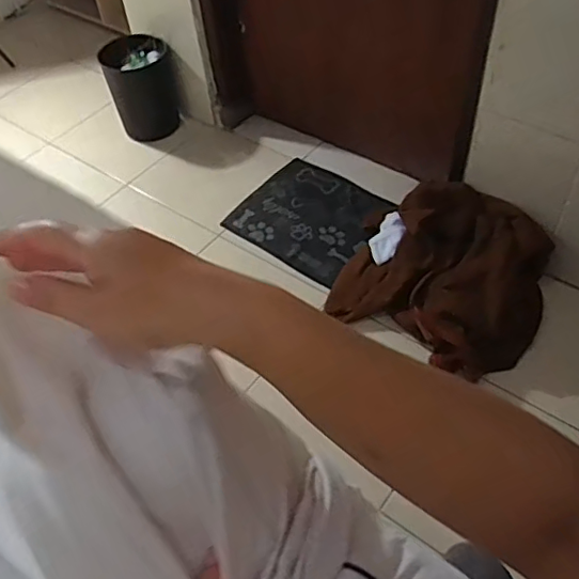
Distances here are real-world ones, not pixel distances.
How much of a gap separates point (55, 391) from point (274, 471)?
0.141 meters

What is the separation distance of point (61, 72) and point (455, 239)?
61.78 inches

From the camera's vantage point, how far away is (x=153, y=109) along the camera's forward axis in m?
1.931

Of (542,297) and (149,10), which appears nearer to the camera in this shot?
(542,297)

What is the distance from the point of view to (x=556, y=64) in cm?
126.7

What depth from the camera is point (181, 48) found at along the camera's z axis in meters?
1.815

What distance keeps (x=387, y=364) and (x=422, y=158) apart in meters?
1.404

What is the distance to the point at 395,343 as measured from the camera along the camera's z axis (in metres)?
1.426

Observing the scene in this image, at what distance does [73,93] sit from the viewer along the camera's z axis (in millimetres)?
2080

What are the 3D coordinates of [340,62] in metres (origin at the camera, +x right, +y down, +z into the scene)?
(0.143, -0.639, 1.697)

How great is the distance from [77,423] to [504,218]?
1247mm

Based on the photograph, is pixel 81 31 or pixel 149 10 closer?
pixel 149 10

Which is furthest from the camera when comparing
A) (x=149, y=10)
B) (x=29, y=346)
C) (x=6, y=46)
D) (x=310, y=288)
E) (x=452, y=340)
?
(x=6, y=46)

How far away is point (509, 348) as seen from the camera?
135.6 cm

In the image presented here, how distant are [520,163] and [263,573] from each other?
5.019 feet

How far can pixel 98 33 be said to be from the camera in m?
2.263

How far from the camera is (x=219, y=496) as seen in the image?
333 millimetres

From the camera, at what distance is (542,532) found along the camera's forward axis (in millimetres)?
304

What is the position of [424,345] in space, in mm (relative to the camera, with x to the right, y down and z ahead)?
(316, 131, 1408)

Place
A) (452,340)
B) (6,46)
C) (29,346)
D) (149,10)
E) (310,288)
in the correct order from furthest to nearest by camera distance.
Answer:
(6,46) → (149,10) → (310,288) → (452,340) → (29,346)

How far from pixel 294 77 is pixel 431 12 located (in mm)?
540

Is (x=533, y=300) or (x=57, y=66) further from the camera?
(x=57, y=66)

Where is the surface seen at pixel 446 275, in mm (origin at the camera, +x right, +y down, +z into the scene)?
(361, -33, 1391)
